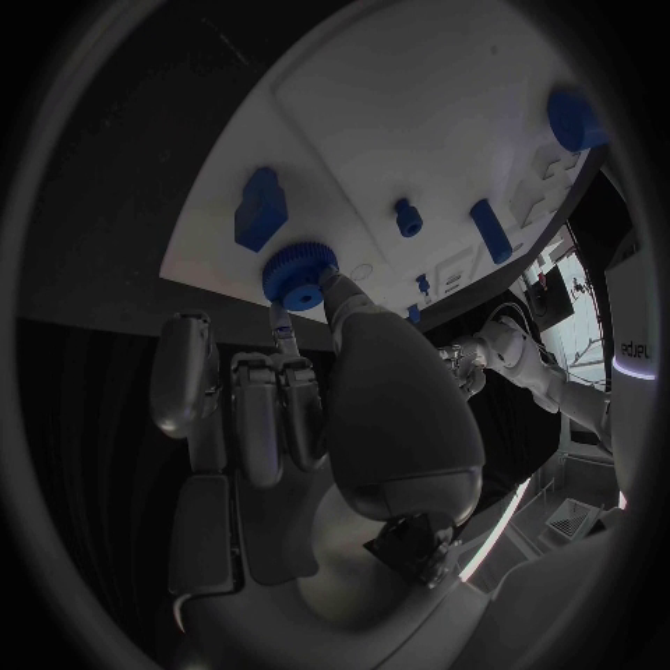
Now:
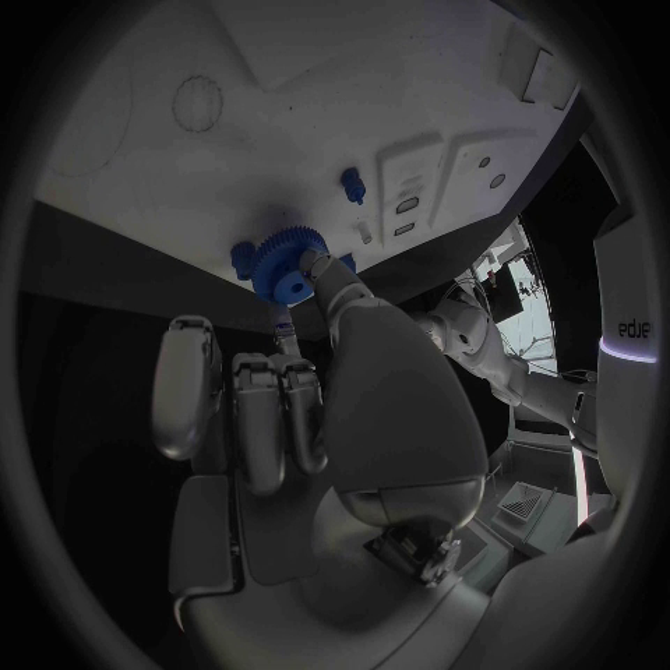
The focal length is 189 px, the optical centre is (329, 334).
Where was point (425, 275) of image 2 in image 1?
[472, 299]
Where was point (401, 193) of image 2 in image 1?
[450, 276]
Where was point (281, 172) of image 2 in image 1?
[388, 283]
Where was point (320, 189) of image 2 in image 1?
[405, 284]
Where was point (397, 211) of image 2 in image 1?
[447, 282]
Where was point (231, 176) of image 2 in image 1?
[364, 289]
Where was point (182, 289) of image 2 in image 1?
[310, 334]
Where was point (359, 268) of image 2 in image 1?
[421, 308]
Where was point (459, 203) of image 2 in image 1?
[491, 263]
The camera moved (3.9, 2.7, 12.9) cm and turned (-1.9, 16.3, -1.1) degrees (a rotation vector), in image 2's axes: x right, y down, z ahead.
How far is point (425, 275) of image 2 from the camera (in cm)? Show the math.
Match in image 1: (472, 299)
Lens distortion: too large to triangulate
Depth by eye ≈ 44.0 cm
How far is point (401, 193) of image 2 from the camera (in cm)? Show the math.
Match in image 1: (450, 276)
Lens distortion: too large to triangulate
Depth by eye ≈ 14.2 cm
